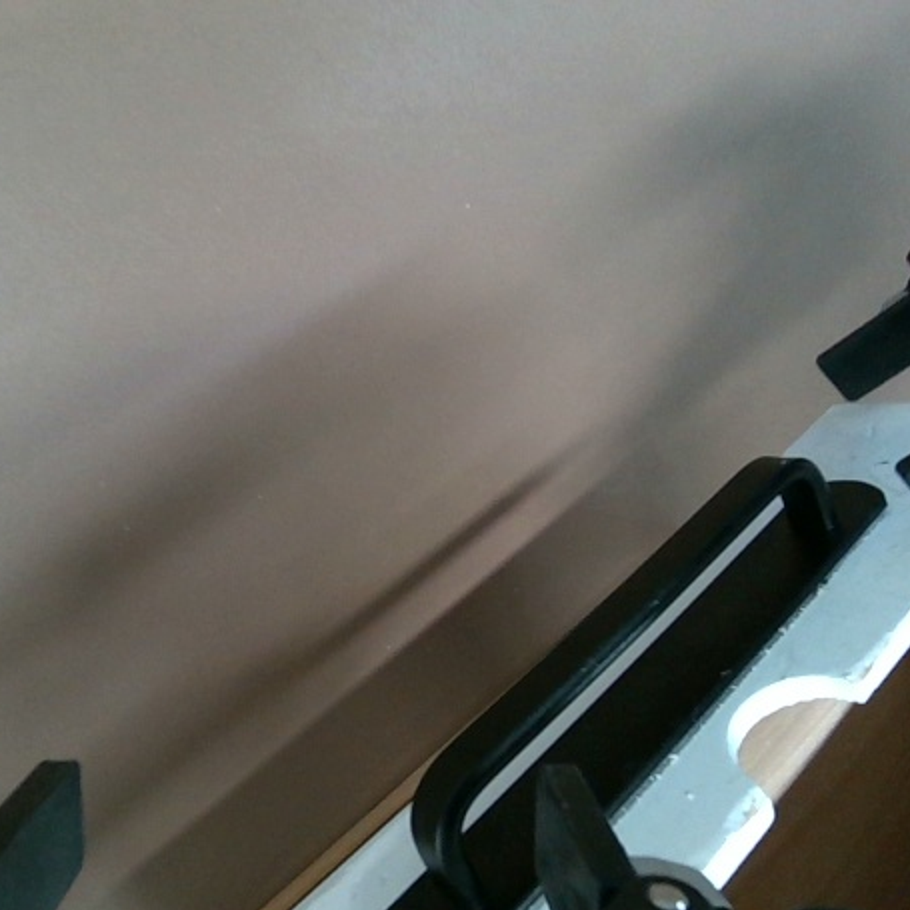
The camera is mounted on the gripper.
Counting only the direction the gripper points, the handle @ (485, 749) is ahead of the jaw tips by 0.03 m.
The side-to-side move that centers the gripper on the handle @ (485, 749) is 0.04 m right.
